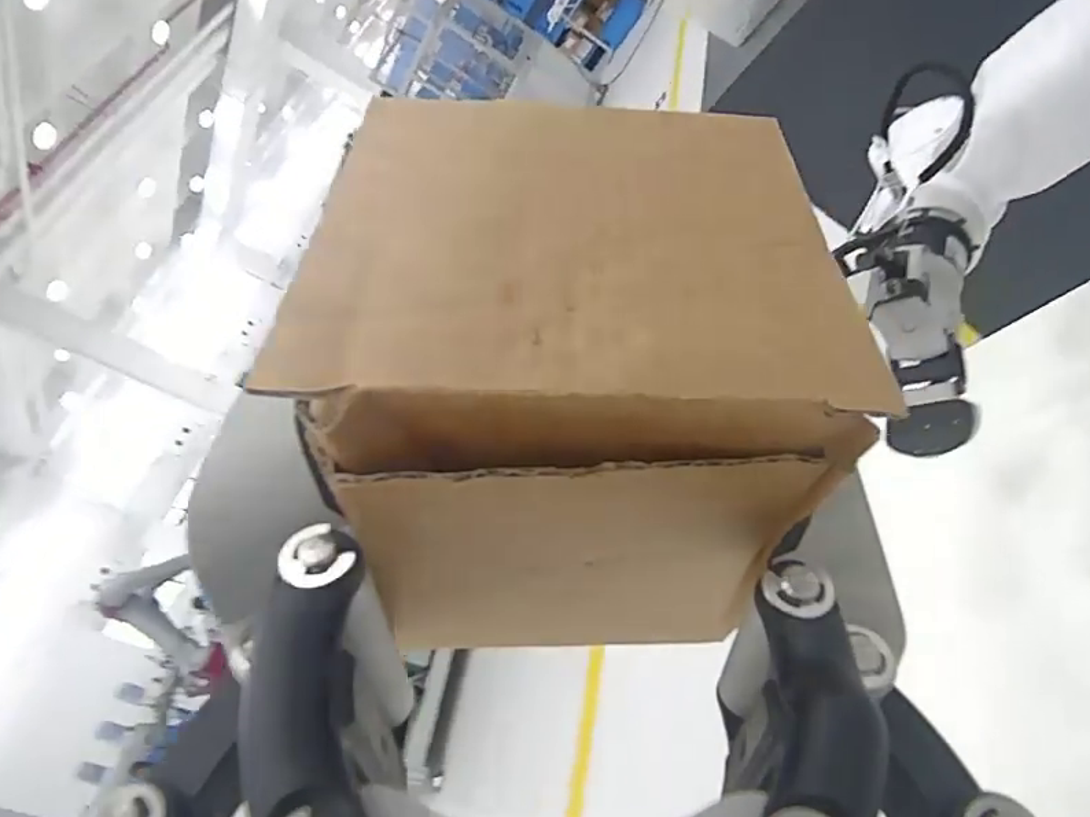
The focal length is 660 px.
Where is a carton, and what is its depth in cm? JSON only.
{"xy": [556, 334], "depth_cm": 8.9}
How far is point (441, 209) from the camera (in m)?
0.11
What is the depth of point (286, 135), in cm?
774.3
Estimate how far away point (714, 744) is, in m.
1.69
